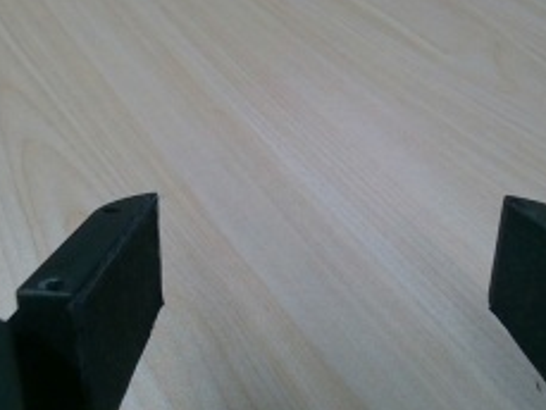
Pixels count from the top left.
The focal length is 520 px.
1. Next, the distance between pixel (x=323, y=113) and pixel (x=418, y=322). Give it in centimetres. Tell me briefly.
The distance from pixel (x=323, y=113) to pixel (x=418, y=322) is 8.8 centimetres.
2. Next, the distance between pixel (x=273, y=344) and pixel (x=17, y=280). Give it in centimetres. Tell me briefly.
The distance from pixel (x=273, y=344) to pixel (x=17, y=280) is 8.0 centimetres.
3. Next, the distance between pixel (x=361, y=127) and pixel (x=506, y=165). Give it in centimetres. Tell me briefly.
The distance from pixel (x=361, y=127) to pixel (x=506, y=165) is 5.2 centimetres.
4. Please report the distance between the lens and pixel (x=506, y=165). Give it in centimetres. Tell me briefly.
The camera sees pixel (x=506, y=165) at a depth of 17.6 centimetres.
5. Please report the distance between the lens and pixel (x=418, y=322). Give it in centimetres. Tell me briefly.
The z-distance from the camera to pixel (x=418, y=322) is 14.4 centimetres.
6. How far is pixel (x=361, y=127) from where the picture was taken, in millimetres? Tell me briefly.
The estimated depth of pixel (x=361, y=127) from the camera is 190 millimetres.
